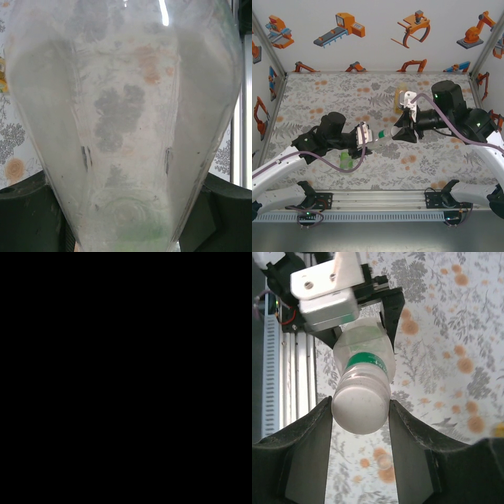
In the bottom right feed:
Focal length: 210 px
please estimate depth for the spot at (x=346, y=368)
[millimeters] Format: JSON
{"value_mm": 172}
How far back from the spot at (x=341, y=368) is the spot at (x=454, y=419) along the optical axis (millimeters)? Format: JSON
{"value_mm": 290}
distance from camera to the cap located at (x=360, y=410) (millimeters)? Format: JSON
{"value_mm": 137}
What's the camera's distance to the spot at (x=433, y=371) (millimeters)? Format: JSON
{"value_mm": 533}
Tell me how far into the scene the spot at (x=353, y=351) sits, measured from the camera. [millimeters] Format: JSON
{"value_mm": 203}
Say which is more distant from the camera: the spot at (x=405, y=403) or the spot at (x=385, y=368). Format: JSON
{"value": "spot at (x=405, y=403)"}
